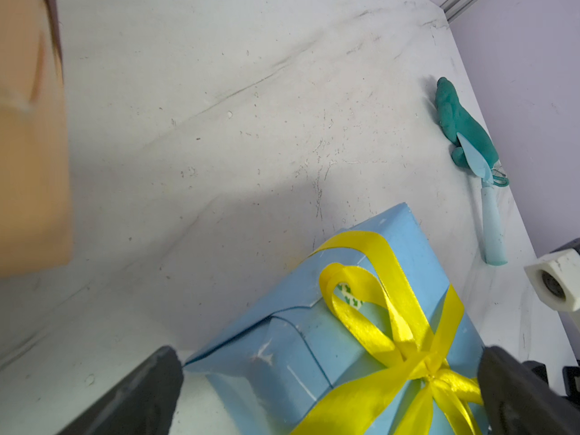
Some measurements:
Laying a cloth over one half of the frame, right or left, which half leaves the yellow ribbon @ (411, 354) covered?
right
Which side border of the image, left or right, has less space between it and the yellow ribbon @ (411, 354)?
right
